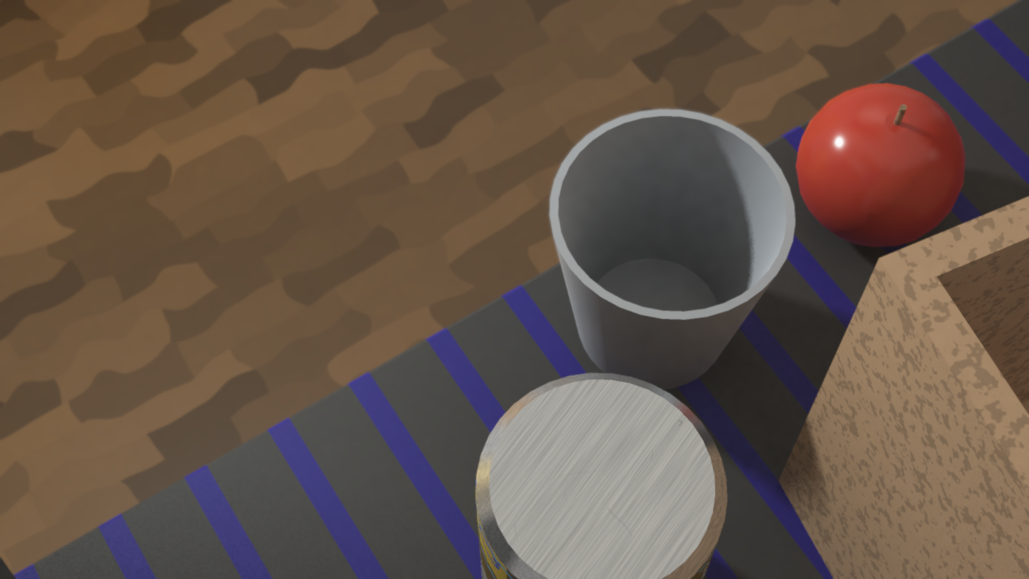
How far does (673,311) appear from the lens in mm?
473

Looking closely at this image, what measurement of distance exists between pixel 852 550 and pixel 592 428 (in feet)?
0.394

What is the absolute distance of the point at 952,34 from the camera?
1.730 m

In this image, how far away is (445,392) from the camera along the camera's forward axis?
552 millimetres

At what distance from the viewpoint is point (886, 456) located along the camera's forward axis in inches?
16.95

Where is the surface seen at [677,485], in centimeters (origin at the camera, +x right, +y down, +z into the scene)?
(4.7, 5.7, 41.8)

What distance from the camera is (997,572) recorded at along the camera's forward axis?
38.8 cm

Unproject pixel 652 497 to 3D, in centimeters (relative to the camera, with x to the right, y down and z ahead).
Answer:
(4.0, 6.0, 41.6)

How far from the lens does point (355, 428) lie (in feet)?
1.789

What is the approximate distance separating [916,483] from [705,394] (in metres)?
0.143

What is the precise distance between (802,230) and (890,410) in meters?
0.181

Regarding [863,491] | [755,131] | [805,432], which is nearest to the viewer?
[863,491]

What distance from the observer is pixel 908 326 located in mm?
384

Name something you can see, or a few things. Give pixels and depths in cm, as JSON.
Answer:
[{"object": "cup", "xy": [667, 239], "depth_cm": 56.4}]

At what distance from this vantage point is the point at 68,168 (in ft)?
5.397

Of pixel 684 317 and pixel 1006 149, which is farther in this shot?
pixel 1006 149

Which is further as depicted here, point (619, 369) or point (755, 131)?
point (755, 131)

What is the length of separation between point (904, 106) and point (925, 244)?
157mm
